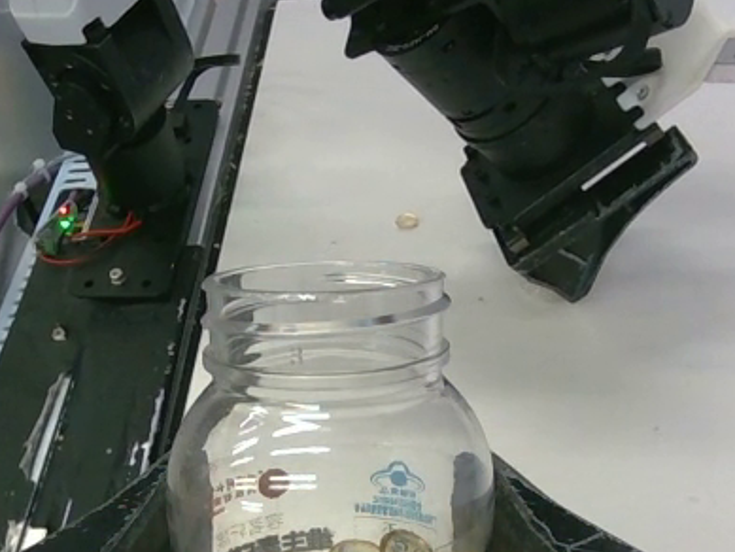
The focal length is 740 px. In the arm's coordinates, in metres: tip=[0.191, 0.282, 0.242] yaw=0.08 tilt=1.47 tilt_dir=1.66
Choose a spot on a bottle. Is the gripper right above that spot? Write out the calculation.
Bottle: pixel (331, 465)
Where the gripper would land: (336, 458)
Offset right in the picture ≈ 0.003 m
Offset up in the picture ≈ -0.024 m
Picture right, in the arm's axes = (cos(yaw), sin(yaw)) = (cos(0.08), sin(0.08)) = (0.997, 0.080)
Picture up, in the arm's axes = (-sin(yaw), cos(yaw)) = (-0.080, 0.997)
Move = offset right × picture right + offset up × picture up = 0.003 × (0.997, 0.080) + (-0.024) × (-0.080, 0.997) = (0.005, -0.024) m
Goal = tip + move = (0.191, 0.282) + (0.005, -0.024) = (0.196, 0.258) m
Length of the move = √(0.005² + (-0.024)²) = 0.025 m
Lined up (within 0.02 m)? 0.025 ≥ 0.02, so no
